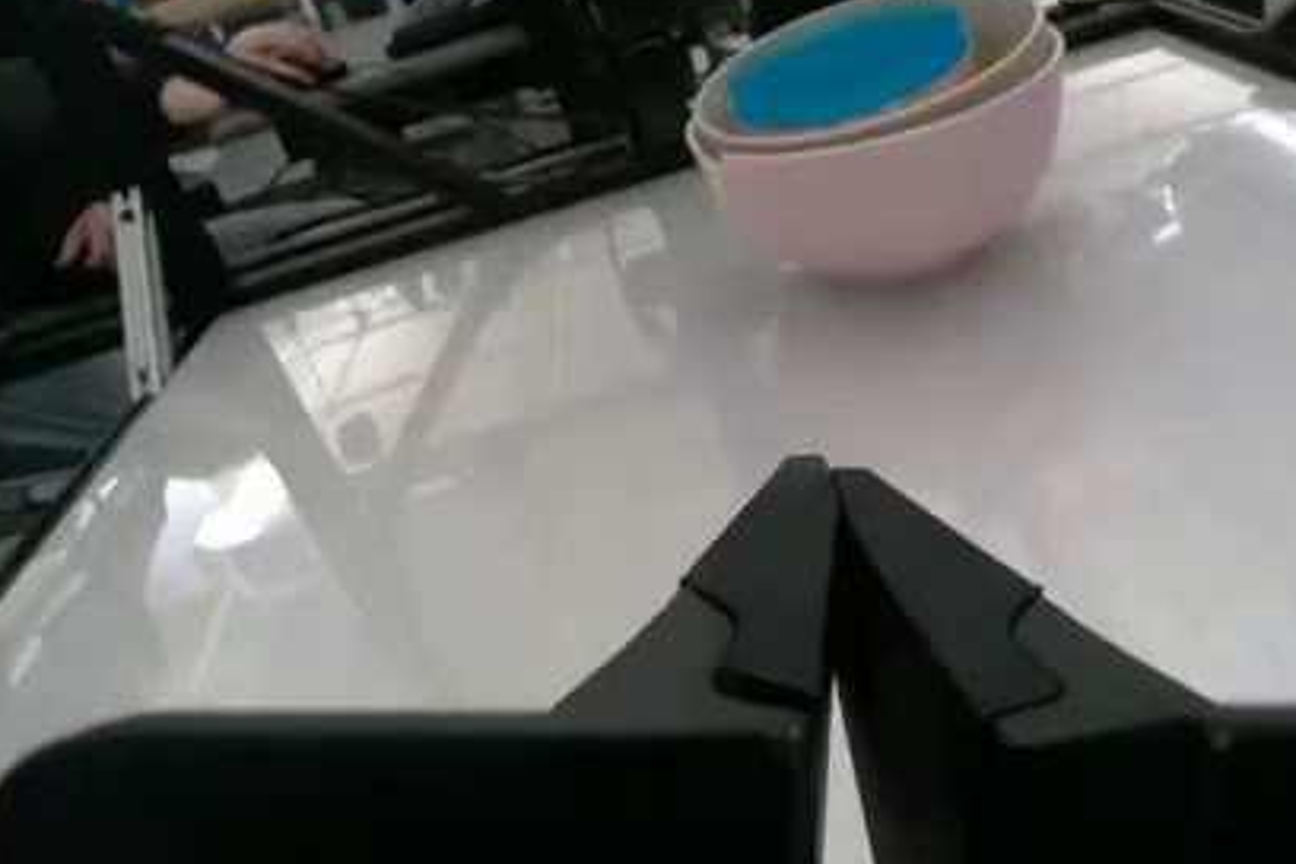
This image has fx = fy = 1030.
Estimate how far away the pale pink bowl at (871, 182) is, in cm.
46.0
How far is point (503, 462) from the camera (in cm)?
44.8
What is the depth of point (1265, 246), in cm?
43.3
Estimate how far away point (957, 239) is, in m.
0.457
